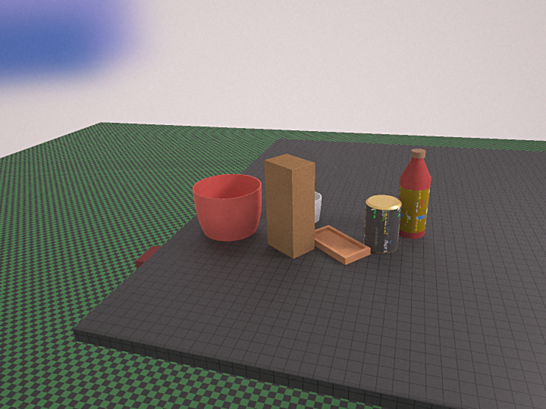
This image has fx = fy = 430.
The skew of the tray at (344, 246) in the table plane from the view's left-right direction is 57 deg.
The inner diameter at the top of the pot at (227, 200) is 16 centimetres.
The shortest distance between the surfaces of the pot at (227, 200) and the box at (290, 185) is 5 centimetres.
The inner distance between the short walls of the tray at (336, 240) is 12 centimetres.
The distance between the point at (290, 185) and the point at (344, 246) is 20 centimetres.
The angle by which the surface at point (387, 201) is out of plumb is 90 deg.
